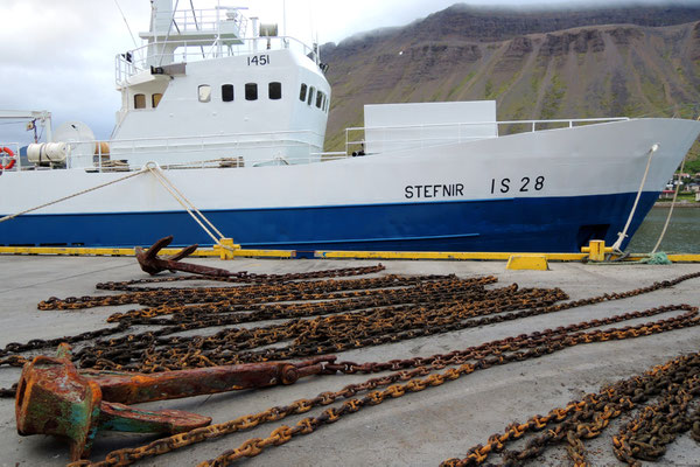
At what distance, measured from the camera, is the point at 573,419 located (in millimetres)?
2148

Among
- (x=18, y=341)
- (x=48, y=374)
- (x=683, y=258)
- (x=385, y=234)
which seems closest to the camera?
(x=48, y=374)

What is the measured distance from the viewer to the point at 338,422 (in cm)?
220

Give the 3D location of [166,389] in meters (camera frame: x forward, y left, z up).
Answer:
(2.13, 0.82, -0.70)

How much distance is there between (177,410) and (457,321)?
7.46 feet

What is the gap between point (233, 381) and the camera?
2367mm

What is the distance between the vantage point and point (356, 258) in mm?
7273

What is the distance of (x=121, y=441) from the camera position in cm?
196

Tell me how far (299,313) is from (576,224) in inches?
252

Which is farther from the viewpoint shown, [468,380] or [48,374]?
[468,380]

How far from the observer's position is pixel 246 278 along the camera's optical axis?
18.6 feet

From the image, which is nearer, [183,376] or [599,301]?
[183,376]

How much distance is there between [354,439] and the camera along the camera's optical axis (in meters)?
2.06

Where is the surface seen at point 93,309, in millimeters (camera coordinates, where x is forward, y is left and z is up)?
(4336, 2335, -697)

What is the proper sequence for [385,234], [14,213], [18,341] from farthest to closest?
1. [14,213]
2. [385,234]
3. [18,341]

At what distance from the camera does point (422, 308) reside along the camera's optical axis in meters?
4.05

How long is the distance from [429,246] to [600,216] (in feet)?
9.99

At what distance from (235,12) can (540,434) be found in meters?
11.5

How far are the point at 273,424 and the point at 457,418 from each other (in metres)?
0.86

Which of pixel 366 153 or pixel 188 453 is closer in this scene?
pixel 188 453

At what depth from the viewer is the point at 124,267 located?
22.1 feet

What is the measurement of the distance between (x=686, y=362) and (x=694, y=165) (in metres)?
85.4

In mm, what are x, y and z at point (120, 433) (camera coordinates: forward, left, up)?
(2023, 975, -851)
